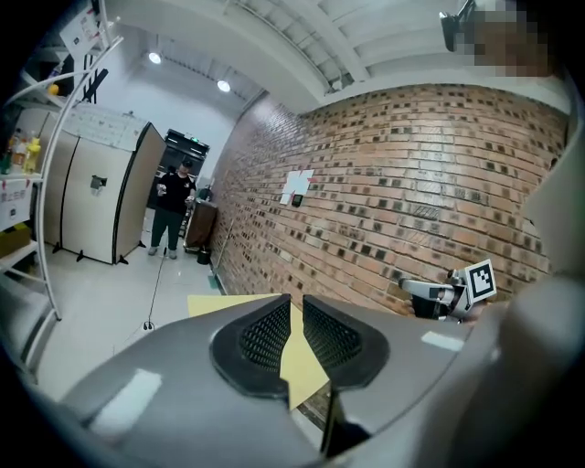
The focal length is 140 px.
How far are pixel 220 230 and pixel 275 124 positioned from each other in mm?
1951

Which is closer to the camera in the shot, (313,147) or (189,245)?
(313,147)

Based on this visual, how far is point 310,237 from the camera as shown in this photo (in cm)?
89.6

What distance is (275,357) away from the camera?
0.08m

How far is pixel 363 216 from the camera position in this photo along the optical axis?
2.231 ft

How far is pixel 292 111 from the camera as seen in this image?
4.521 ft

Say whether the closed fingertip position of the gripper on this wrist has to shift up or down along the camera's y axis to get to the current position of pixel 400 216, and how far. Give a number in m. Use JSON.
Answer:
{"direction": "up", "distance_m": 0.117}

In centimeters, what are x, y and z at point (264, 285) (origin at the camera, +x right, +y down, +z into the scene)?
(-24.9, 47.3, 110.6)

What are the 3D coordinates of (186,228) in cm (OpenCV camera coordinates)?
(-260.3, -2.1, 283.3)

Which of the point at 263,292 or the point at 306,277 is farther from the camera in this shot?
the point at 263,292

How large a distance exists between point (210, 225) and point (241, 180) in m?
1.17

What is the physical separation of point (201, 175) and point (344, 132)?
568.4 centimetres

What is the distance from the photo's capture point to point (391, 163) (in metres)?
0.61

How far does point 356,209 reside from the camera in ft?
2.35

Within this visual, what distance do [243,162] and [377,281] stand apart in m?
2.65

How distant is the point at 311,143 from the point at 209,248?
2.58m

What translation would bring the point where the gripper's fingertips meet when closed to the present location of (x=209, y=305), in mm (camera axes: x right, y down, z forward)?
(-406, 306, 434)

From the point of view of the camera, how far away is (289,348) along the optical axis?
0.48 metres

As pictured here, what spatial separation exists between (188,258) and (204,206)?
1029 millimetres

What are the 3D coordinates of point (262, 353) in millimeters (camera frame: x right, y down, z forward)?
(-21, 82, 72)

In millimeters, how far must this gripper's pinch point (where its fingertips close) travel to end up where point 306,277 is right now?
775

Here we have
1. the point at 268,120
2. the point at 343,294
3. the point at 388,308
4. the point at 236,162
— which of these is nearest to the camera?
the point at 388,308

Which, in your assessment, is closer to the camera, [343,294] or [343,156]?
[343,294]

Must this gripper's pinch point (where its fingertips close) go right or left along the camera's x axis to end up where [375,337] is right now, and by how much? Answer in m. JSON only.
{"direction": "right", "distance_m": 0.031}

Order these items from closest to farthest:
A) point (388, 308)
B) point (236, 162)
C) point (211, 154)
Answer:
point (388, 308) < point (236, 162) < point (211, 154)

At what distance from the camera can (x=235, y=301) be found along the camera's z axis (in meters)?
0.66

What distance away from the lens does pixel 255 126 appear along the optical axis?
253.4 centimetres
